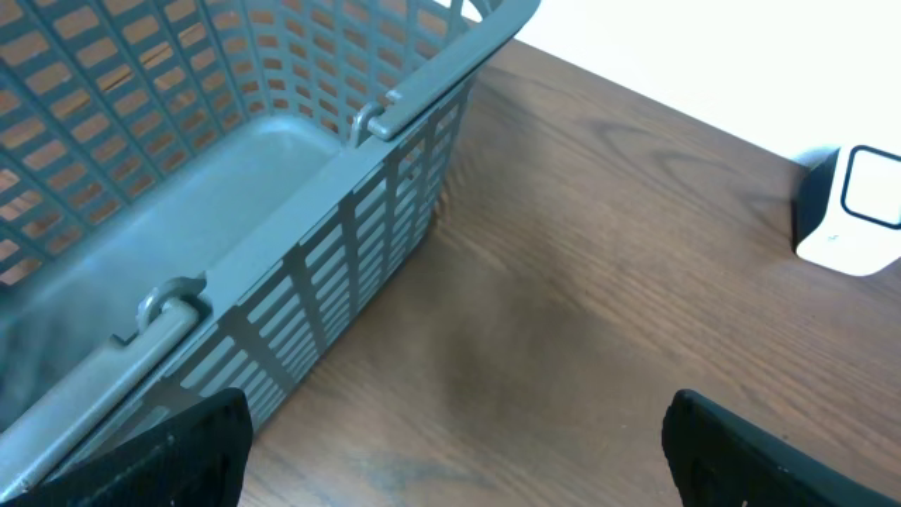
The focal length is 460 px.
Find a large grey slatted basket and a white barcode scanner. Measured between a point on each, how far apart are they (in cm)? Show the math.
Large grey slatted basket: pixel (230, 128), depth ≈ 47.7 cm
White barcode scanner: pixel (849, 195), depth ≈ 47.7 cm
Gap in the image plane ≈ 65.6 cm
Depth gap = 47.7 - 47.7 = 0.0 cm
Straight-line distance = √(gap in the image plane² + depth gap²) = √(65.6² + 0.0²) = 65.6 cm
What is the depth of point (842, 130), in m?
0.541
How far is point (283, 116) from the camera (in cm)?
49.7
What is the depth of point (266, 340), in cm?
24.0
